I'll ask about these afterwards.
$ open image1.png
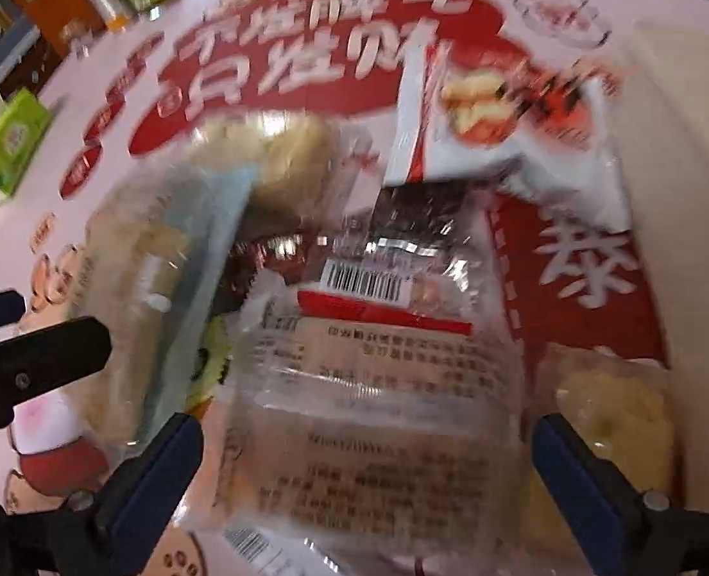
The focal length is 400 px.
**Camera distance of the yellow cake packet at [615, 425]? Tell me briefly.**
It's about 4.3 in away.

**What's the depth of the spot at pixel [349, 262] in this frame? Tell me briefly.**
The depth is 6.8 in.

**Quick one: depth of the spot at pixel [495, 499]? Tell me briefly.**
Its depth is about 4.1 in.

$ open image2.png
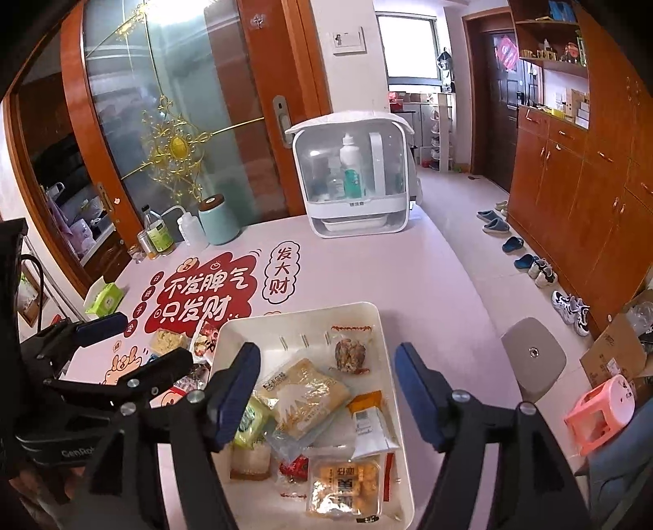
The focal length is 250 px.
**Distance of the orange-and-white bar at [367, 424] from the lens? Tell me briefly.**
The camera is 9.9 in from the orange-and-white bar at [367, 424].

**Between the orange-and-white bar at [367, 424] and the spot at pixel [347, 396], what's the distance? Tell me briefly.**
Around 2.6 in.

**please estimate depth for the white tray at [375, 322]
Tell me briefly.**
The depth is 13.7 in.

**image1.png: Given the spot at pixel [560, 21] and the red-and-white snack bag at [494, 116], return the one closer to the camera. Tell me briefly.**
the red-and-white snack bag at [494, 116]

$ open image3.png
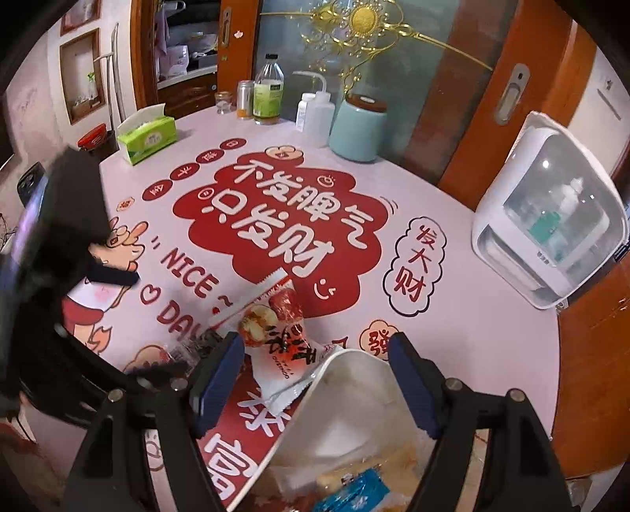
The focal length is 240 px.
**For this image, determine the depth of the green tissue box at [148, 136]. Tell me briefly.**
The green tissue box at [148, 136] sits about 14.5 in away.

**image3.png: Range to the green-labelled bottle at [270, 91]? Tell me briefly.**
17.6 in or so.

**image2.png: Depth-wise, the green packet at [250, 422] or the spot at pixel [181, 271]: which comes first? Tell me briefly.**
Pretty sure it's the green packet at [250, 422].

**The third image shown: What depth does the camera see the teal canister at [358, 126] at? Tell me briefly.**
It's about 15.8 in away.

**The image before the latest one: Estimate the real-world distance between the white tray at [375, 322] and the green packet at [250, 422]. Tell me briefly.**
Close to 8.7 in.

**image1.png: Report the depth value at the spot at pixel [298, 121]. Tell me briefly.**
Depth: 7.6 in.

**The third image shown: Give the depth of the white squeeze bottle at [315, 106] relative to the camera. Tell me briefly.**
The depth is 16.3 in.

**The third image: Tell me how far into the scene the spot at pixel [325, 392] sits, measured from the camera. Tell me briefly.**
The depth is 8.5 in.

